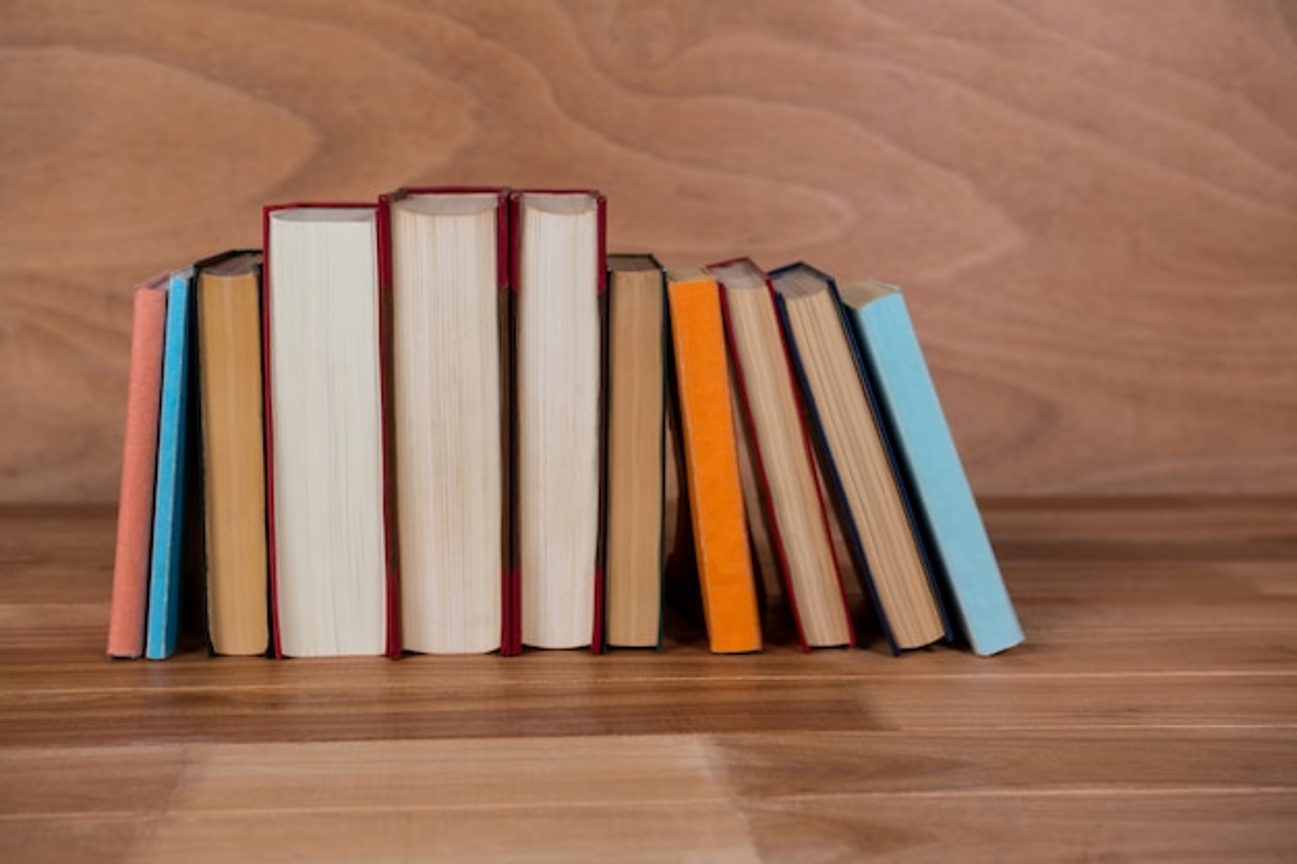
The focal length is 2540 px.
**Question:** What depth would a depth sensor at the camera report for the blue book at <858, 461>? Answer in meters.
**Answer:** 1.30

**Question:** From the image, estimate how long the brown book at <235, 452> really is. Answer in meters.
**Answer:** 0.20

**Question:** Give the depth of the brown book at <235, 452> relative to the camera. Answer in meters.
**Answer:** 1.27

